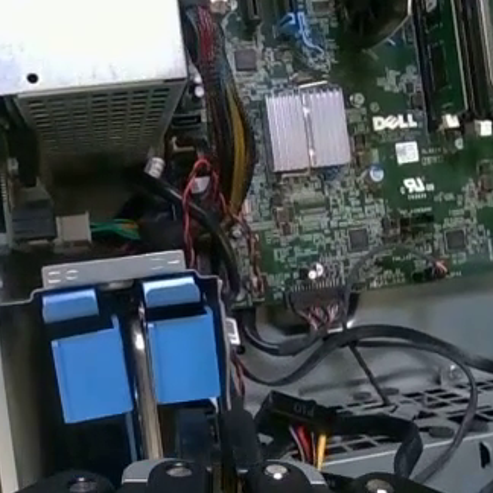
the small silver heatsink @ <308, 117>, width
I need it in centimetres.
4.4
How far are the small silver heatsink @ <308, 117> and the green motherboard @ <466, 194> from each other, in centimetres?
10.6
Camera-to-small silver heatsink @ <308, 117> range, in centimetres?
32.9
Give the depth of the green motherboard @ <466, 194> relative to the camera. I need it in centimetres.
34.7
